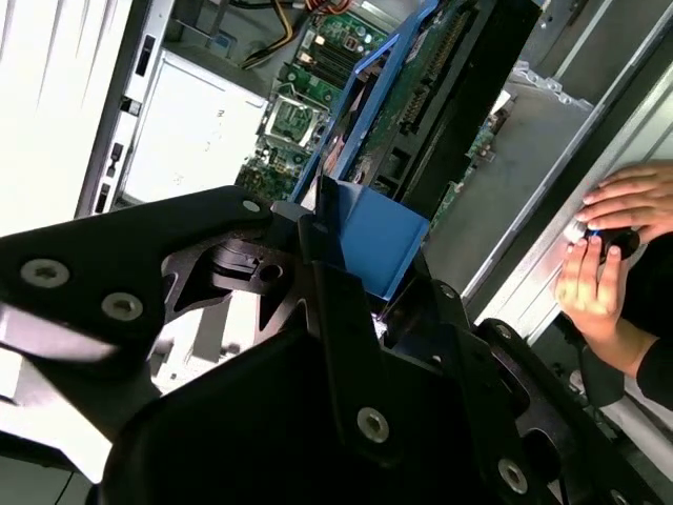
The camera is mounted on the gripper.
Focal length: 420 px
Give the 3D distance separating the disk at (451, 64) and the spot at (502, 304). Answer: 56.4 cm
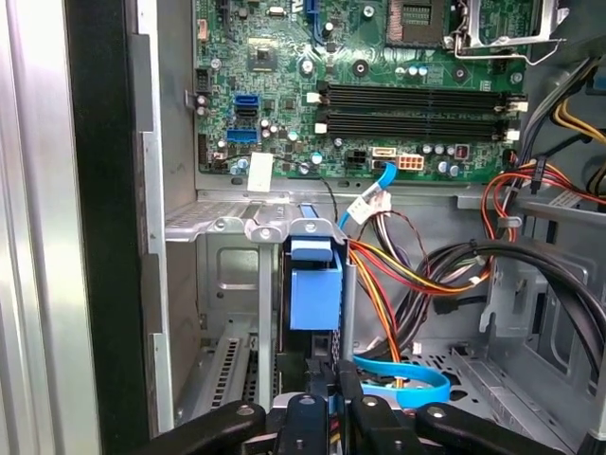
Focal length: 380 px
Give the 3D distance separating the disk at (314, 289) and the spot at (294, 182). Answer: 15.0 cm
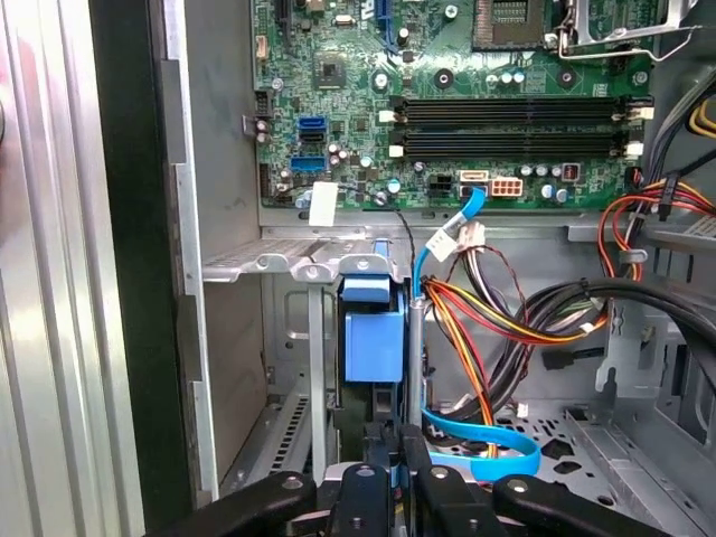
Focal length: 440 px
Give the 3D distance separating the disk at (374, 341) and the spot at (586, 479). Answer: 17.8 cm
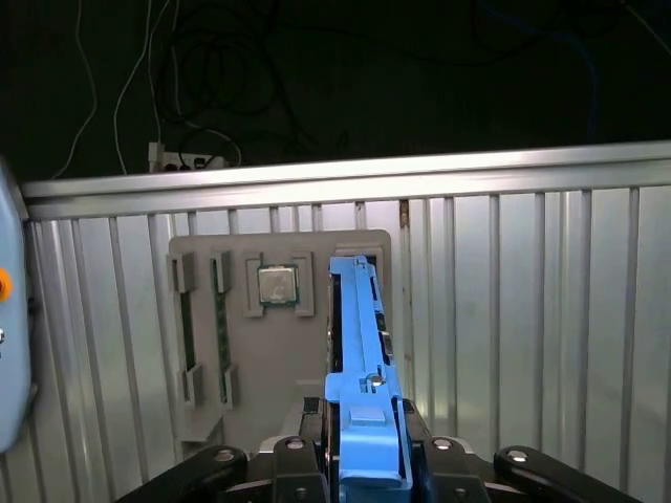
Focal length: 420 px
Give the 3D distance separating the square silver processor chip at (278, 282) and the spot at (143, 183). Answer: 16.1 cm
